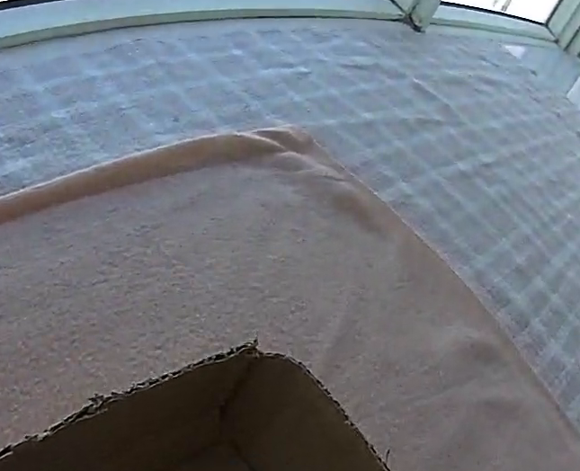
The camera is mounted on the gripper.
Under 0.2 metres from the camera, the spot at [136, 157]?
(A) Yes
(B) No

B

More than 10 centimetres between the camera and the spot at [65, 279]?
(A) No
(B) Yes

B

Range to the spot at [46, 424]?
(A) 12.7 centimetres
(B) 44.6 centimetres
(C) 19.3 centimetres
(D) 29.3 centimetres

C

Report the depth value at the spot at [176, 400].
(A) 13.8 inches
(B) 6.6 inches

B

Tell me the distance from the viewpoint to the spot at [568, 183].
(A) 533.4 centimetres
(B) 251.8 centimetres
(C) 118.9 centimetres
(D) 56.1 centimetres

D

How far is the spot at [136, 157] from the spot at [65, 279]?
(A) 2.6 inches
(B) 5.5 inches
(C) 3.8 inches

C

